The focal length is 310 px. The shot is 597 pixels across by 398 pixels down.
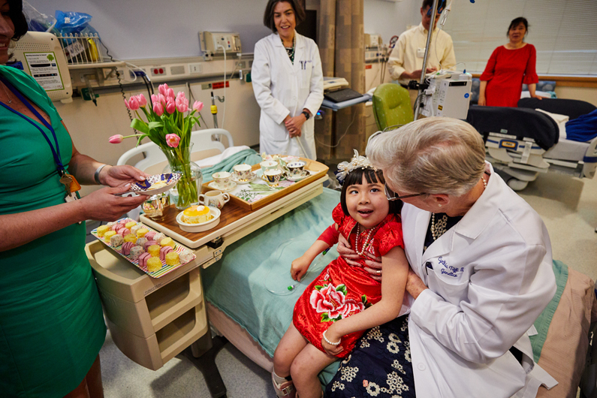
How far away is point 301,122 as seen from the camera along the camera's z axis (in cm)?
273

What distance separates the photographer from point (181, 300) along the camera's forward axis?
1289mm

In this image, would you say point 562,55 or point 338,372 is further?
point 562,55

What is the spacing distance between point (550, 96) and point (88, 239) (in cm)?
596

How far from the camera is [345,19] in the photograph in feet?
11.0

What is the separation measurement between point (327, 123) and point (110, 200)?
3.08 metres

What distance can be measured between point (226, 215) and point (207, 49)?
6.77ft

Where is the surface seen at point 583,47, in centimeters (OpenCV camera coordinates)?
(418, -222, 458)

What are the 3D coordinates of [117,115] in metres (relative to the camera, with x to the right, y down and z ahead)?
(-1.41, -0.65, 2.43)

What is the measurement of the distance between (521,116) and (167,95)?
324 cm

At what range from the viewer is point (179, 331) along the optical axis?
133 cm

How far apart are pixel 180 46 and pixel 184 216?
204 centimetres

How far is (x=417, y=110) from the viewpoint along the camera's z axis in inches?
82.5

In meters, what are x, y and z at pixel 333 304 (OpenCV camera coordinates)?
(0.13, 0.39, 1.14)

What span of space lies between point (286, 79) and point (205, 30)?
90 centimetres

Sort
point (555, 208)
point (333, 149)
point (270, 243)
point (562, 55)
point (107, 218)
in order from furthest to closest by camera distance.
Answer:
point (562, 55)
point (333, 149)
point (555, 208)
point (270, 243)
point (107, 218)

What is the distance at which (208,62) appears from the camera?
9.38ft

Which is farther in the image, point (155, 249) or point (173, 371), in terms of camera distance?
point (173, 371)

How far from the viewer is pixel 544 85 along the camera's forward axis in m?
4.80

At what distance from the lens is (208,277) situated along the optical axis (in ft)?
5.00

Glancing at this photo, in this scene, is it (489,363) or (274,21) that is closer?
(489,363)

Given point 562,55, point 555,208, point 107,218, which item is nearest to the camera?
point 107,218

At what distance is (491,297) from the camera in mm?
790
